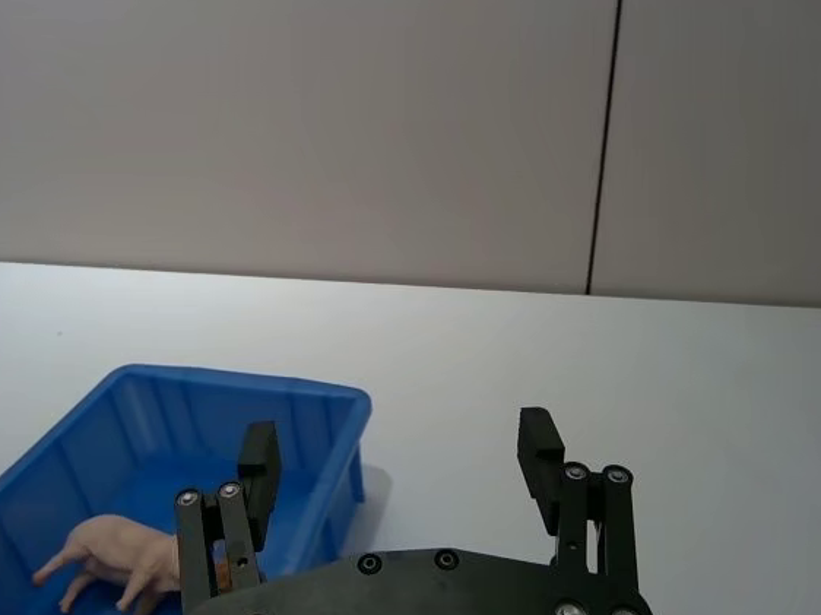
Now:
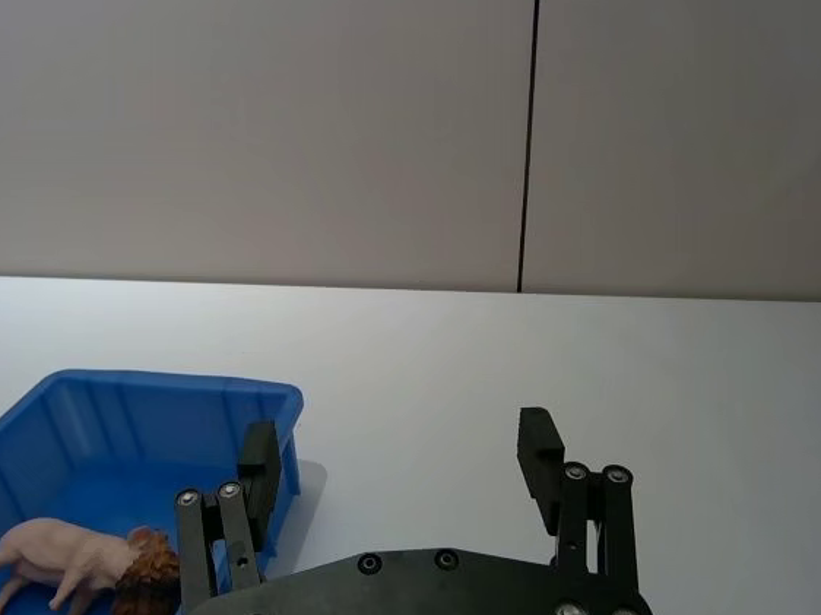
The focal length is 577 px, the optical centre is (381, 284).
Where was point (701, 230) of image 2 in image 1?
[794, 231]
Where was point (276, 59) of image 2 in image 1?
[341, 51]
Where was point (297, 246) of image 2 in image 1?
[357, 243]
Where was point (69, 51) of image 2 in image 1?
[136, 47]
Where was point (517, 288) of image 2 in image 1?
[586, 290]
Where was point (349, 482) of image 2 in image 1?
[416, 491]
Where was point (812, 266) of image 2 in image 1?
out of view
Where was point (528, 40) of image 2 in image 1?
[608, 27]
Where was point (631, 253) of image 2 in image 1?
[713, 255]
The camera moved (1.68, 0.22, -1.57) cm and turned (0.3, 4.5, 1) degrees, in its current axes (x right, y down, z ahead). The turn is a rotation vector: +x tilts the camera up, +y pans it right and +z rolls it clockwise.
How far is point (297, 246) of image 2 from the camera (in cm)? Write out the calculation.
Same point in image 1: (357, 243)
Lens distortion: small
Corrected for the turn = (357, 243) rotated by (-0.3, -4.5, -1) degrees = (311, 247)
Parallax in x = 311 − 297 = 14 px
Pixels from centre = 311 − 381 = -70 px
Depth = (focal length × move right − pixels from centre × move ahead) / parallax = (577 × 1.68 − (-70) × (-1.57)) / 14 = (969.36 − 109.9) / 14 = 859.46 / 14 = 61.4 cm
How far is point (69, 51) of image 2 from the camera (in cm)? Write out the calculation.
Same point in image 1: (136, 47)
Lens distortion: small
Corrected for the turn = (136, 47) rotated by (-0.3, -4.5, -1) degrees = (77, 46)
Parallax in x = 77 − 69 = 8 px, too small to triangulate
Depth ≈ 55.3 cm
